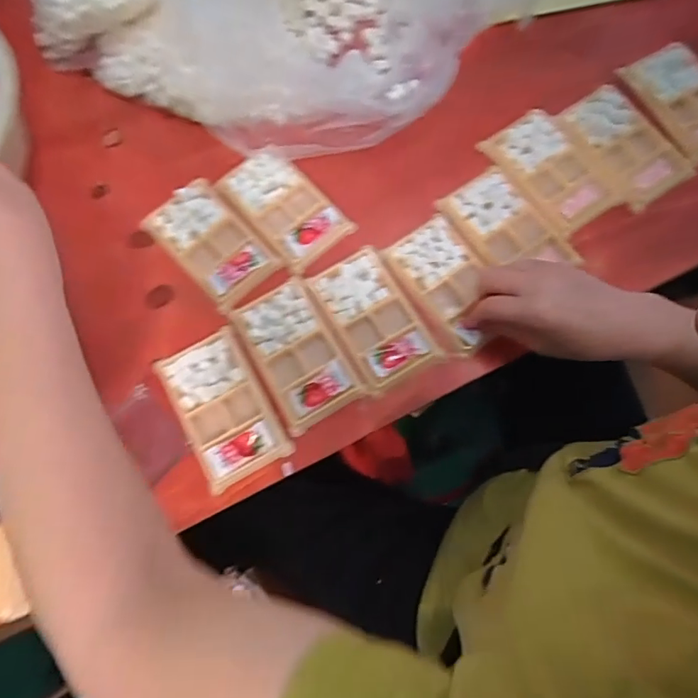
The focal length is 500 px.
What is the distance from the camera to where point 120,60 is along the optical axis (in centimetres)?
55.7

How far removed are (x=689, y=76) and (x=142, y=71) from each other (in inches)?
23.62

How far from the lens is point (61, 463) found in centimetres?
28.0

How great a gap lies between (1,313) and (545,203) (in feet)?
1.566

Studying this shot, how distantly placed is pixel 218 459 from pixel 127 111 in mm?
414

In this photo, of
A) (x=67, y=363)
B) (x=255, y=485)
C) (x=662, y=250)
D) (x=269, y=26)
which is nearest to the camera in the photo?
(x=67, y=363)

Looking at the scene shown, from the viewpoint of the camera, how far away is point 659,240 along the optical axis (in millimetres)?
509

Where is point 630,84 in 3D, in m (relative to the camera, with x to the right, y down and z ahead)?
(0.312, -0.293, 0.555)

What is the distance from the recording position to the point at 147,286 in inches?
20.15

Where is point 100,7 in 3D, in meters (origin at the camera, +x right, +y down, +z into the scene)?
(-0.265, -0.364, 0.536)

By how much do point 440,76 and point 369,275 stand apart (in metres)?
0.238

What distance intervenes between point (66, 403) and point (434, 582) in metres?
0.373

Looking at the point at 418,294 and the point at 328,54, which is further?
the point at 328,54

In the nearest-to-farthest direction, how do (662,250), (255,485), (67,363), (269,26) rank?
(67,363) < (255,485) < (662,250) < (269,26)

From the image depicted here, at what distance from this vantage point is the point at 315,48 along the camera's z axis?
0.573 meters

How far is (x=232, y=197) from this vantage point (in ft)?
1.712

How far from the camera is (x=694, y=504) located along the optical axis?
240 mm

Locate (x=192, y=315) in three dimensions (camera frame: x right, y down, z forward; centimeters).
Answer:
(-15.7, -3.4, 50.5)

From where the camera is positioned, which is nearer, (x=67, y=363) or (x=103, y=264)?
(x=67, y=363)

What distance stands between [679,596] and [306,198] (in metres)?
0.448

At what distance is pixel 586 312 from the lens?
0.401 m

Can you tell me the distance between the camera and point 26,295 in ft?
0.973

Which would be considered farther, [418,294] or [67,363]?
[418,294]
